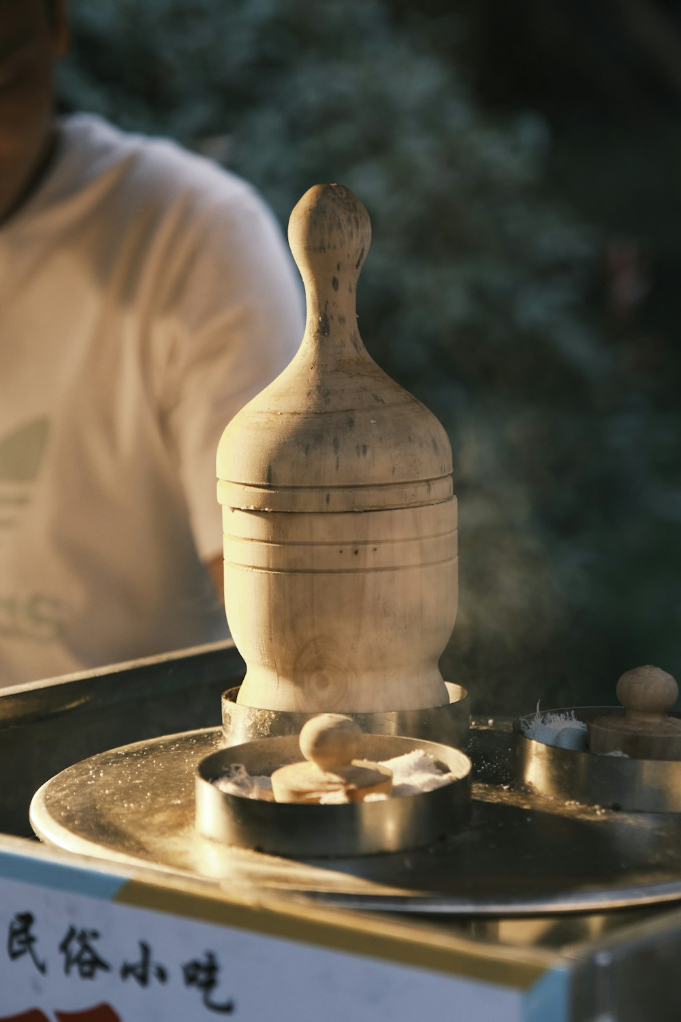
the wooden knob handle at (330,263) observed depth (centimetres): 90.6
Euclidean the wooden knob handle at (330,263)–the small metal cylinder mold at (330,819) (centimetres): 25.7
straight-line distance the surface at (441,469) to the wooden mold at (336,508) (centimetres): 5.4
